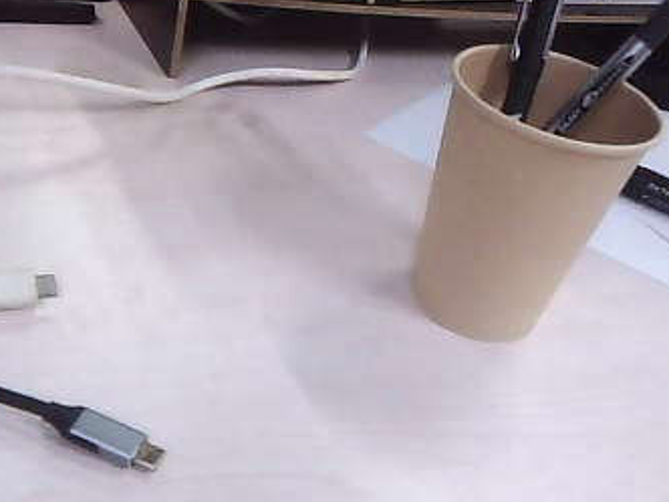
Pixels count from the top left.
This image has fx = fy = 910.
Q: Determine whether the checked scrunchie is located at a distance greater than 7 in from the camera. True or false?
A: No checked scrunchie visible.
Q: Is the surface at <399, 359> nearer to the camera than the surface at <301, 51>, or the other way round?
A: surface at <399, 359>
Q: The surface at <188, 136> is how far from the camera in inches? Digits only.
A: 16.9
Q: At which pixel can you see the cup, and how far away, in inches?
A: <516, 208>, 12.3 in
